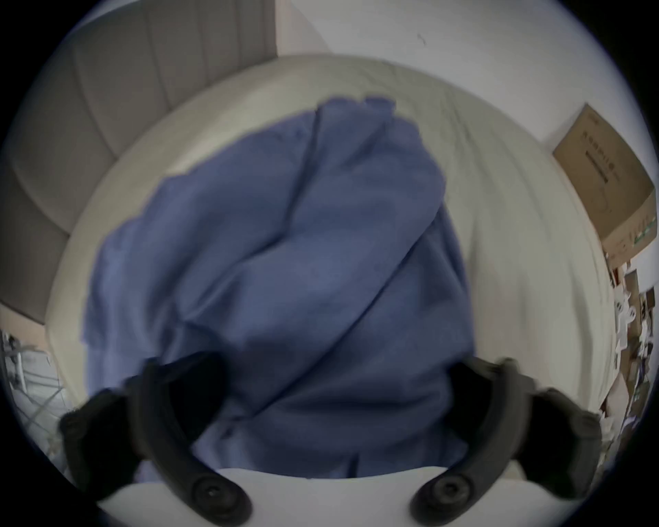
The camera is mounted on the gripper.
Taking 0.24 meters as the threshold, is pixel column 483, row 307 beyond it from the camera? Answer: No
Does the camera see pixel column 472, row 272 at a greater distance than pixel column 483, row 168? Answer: No
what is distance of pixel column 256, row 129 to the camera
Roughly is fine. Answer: Around 0.17 meters
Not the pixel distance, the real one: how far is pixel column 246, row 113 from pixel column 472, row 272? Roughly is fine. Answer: Around 0.29 meters
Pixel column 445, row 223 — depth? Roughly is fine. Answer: Around 0.16 meters
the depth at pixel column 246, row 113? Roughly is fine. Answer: Around 0.18 meters
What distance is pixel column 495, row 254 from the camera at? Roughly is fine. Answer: Around 0.12 meters
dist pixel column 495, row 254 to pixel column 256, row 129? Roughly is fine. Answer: Around 0.25 meters
